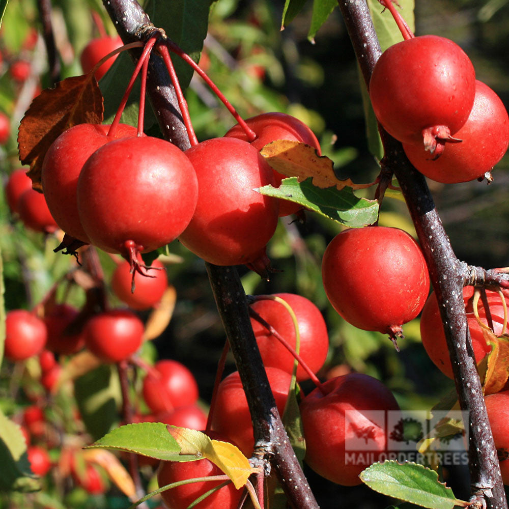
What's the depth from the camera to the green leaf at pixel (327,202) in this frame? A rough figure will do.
approx. 8 inches

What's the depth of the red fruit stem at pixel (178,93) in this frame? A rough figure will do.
approx. 8 inches

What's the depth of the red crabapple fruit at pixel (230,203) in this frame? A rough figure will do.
approx. 8 inches

